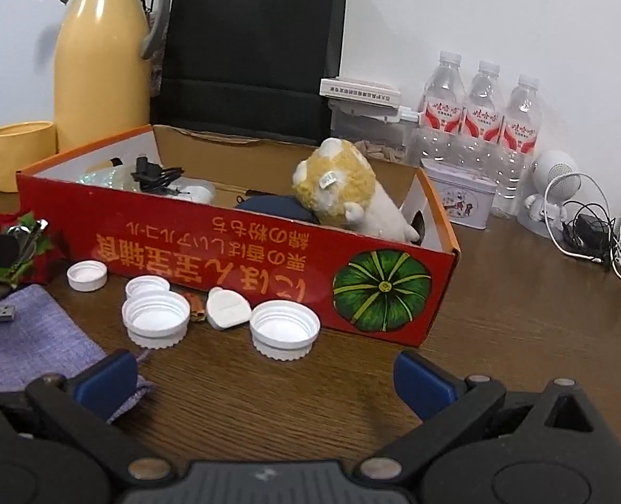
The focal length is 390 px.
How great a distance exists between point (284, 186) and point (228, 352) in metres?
0.271

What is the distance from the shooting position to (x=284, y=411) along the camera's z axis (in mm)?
188

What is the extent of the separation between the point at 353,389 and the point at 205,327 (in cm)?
9.8

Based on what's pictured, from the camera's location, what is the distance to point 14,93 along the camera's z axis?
0.717 meters

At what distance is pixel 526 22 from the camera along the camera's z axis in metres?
0.474

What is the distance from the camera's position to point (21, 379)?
15.7 cm

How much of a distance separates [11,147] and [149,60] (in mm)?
212

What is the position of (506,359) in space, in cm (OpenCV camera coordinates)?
(14.4, 7.6, 25.3)

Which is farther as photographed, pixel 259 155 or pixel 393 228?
pixel 259 155

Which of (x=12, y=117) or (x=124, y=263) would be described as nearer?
(x=124, y=263)

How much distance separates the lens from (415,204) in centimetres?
38.3

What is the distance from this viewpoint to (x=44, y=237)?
0.232 m

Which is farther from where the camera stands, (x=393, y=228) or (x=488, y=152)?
(x=488, y=152)

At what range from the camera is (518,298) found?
1.116 feet

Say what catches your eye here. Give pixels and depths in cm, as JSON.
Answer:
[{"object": "white bottle caps", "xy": [284, 329], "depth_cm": 22.5}]

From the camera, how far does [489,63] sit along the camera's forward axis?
0.496m

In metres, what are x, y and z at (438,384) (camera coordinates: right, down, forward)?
(0.037, 0.037, 0.103)

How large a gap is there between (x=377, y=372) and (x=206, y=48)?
1.631ft
